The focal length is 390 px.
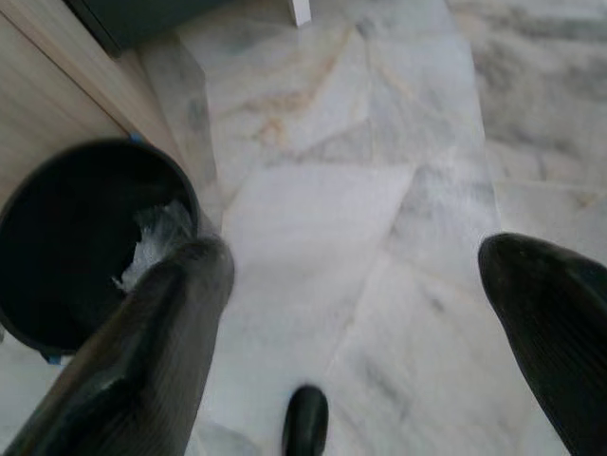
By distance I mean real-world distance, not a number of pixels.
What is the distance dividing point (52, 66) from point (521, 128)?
826mm

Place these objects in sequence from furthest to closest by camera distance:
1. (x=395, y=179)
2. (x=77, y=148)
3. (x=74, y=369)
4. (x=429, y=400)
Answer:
(x=395, y=179) → (x=429, y=400) → (x=77, y=148) → (x=74, y=369)

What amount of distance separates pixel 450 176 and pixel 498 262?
743 mm

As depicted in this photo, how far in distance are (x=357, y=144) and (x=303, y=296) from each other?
0.339 m

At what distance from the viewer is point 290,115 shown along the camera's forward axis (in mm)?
857

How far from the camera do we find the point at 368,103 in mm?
845

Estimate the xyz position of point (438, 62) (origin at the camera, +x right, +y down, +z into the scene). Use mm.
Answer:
(305, -360, 856)

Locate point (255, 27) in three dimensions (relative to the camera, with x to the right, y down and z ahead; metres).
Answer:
(-0.111, -0.473, 0.925)

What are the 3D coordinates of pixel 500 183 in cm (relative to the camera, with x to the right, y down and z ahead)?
(39.5, -8.0, 76.4)

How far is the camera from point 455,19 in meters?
0.880

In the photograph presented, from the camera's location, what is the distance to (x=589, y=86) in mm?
818

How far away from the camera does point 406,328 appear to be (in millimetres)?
697

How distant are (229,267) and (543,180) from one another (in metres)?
0.831

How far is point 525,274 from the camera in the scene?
79 millimetres

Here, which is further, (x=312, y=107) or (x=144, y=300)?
(x=312, y=107)

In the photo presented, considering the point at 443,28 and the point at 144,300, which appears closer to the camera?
the point at 144,300

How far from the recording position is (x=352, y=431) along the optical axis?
2.151 feet

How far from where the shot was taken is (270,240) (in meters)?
0.781

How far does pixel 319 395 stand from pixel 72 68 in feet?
1.991

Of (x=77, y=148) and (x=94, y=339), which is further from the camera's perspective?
(x=77, y=148)

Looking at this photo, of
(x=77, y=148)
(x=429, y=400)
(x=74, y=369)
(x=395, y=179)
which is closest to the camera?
(x=74, y=369)

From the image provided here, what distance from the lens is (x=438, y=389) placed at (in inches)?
25.96

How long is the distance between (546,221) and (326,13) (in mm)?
667
